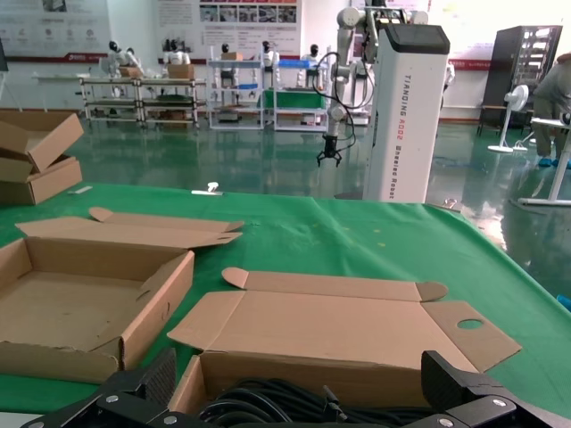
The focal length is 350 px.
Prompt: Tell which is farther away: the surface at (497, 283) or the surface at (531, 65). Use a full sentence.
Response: When the surface at (497, 283) and the surface at (531, 65) are compared by camera distance, the farther is the surface at (531, 65).

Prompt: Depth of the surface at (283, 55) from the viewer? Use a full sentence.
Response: Measured from the camera, the surface at (283, 55) is 540 cm away.

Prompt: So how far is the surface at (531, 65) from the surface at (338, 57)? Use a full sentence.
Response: In the real scene, the surface at (531, 65) and the surface at (338, 57) are separated by 461 cm, point to point.

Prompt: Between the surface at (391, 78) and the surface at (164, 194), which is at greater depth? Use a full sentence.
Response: In terms of distance to the camera, between the surface at (391, 78) and the surface at (164, 194) the larger belongs to the surface at (391, 78).

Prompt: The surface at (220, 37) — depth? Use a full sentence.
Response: From where the picture was taken, the surface at (220, 37) is about 541 cm away.

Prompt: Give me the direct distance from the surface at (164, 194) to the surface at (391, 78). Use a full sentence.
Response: Between the surface at (164, 194) and the surface at (391, 78), the distance is 115 cm.

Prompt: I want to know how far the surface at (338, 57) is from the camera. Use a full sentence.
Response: Seen from the camera, the surface at (338, 57) lies at a depth of 189 cm.

